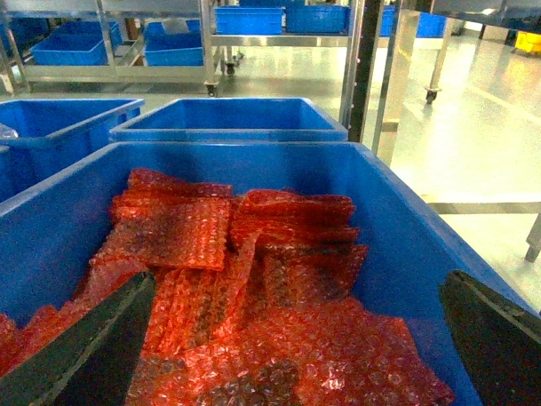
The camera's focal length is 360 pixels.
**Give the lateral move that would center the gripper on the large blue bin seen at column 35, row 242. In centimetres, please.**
20.9 to the left

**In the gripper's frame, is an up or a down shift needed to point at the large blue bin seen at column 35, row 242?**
down

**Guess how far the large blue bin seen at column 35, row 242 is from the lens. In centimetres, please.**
30.5

